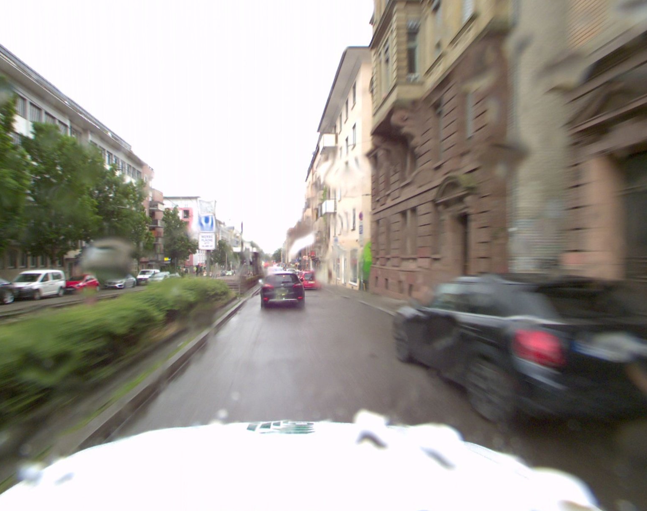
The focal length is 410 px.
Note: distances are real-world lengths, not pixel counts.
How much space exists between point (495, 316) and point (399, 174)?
52.0 feet

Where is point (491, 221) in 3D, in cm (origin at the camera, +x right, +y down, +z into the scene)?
(435, -87, 1155)

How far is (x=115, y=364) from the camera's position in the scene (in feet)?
17.6

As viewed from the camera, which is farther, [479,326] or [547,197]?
[547,197]

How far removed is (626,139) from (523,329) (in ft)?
16.1

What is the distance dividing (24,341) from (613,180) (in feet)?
29.9

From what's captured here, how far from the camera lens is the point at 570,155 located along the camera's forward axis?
8.49 m

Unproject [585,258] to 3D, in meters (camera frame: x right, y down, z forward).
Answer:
(4.57, 0.07, 7.88)

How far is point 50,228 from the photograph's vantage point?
1116 inches

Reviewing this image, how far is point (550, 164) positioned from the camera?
1169 cm

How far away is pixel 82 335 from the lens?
4494 mm

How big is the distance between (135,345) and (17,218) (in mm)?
21426

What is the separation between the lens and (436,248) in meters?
15.1

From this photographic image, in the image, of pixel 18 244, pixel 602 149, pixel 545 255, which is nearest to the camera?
pixel 602 149

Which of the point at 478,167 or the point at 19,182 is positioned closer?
the point at 478,167

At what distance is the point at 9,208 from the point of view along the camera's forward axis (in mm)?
23223

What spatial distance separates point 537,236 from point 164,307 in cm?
972

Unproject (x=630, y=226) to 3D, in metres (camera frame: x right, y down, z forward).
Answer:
(5.05, -0.46, 7.55)

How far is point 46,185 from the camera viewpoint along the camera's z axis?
92.1ft

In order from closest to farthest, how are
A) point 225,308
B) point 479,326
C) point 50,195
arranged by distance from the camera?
point 479,326
point 225,308
point 50,195

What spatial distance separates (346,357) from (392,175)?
14823mm

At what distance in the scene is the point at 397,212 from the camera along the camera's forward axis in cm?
1966

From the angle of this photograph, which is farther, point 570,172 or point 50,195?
point 50,195
